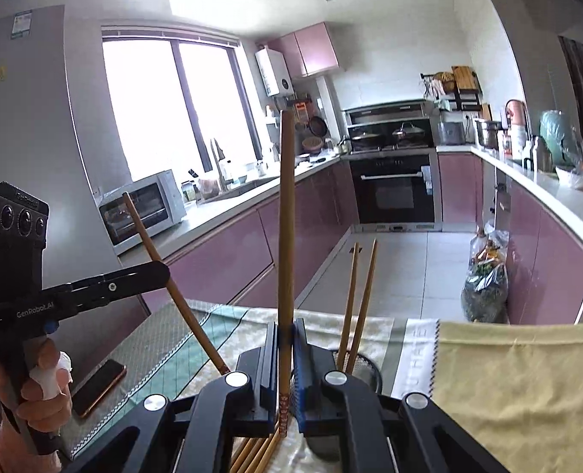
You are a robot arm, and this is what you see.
Seen from the camera, which is farther off, the phone at (99,386) or pixel (503,286)? Answer in a sentence.
Out of the phone at (99,386) and pixel (503,286), the one further from the camera is pixel (503,286).
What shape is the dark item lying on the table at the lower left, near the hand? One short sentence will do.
It is a flat rectangle with rounded corners.
what depth is the patterned cloth at (180,359) at
Answer in a sentence.
Looking through the camera, the patterned cloth at (180,359) is about 0.40 m away.
Depth to pixel (265,194), please. Answer in a sentence.
Pixel (265,194) sits 1.37 m from the camera.
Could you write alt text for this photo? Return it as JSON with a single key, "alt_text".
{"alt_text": "A black gripper holds an upright brown stick over a cloth-covered table, with a kitchen of glossy purple cabinets and a bright window behind it."}
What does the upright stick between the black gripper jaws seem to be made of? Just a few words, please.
Wood, by the look of it
